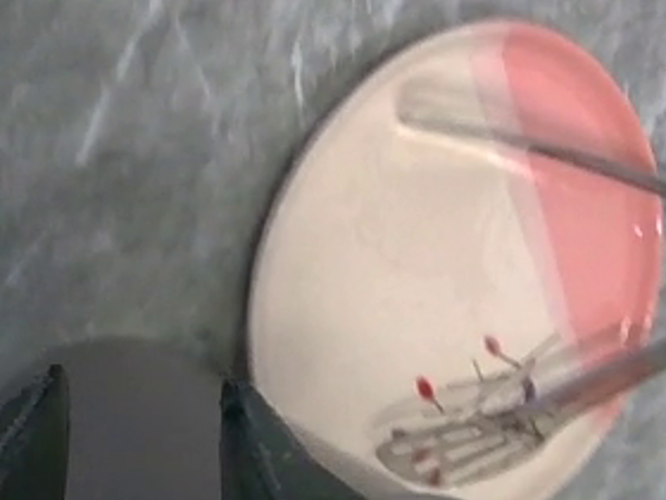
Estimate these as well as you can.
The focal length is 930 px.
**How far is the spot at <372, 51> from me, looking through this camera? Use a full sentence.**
The range from the camera to the spot at <372, 51> is 34 cm.

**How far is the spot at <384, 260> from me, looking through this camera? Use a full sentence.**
The range from the camera to the spot at <384, 260> is 35 cm.

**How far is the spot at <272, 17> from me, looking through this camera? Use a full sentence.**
The range from the camera to the spot at <272, 17> is 32 cm.

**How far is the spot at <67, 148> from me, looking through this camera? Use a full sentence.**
The range from the camera to the spot at <67, 148> is 28 cm.

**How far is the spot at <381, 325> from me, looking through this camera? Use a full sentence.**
The range from the camera to the spot at <381, 325> is 36 cm.

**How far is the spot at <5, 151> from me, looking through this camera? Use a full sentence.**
The range from the camera to the spot at <5, 151> is 27 cm.

